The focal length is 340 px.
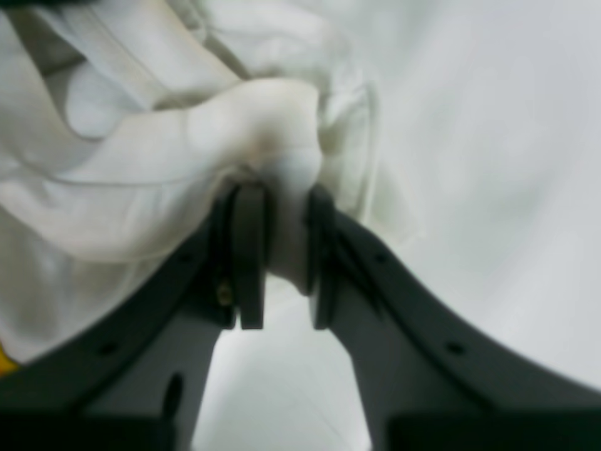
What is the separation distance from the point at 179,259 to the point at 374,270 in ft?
0.15

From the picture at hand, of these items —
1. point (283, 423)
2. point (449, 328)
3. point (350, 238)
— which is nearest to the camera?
point (449, 328)

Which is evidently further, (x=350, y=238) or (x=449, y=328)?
(x=350, y=238)

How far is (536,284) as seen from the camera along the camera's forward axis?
17.9cm

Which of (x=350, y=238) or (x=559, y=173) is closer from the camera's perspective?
(x=350, y=238)

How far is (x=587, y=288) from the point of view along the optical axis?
0.18 m

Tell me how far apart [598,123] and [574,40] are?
0.145 feet

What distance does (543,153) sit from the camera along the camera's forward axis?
0.18m

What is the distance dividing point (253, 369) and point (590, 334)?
173 millimetres

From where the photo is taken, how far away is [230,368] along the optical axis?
177mm

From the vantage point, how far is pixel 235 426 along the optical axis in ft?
0.58

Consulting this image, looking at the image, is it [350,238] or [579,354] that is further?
[579,354]

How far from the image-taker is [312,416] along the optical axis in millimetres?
178

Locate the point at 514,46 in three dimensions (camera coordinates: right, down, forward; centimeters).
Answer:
(10.8, -9.1, 17.9)

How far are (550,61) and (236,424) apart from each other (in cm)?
24.6

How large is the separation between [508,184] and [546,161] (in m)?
0.02

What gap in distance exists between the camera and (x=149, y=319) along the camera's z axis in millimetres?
64

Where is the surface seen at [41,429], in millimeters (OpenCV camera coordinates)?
(-29, 23, 37)

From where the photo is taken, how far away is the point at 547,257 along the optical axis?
0.18m

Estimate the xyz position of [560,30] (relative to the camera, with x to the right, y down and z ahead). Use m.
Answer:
(0.133, -0.100, 0.181)

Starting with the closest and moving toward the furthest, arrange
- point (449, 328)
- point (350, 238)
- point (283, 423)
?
point (449, 328)
point (350, 238)
point (283, 423)

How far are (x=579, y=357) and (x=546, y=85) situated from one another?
0.459 ft

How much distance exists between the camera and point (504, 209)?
178 mm
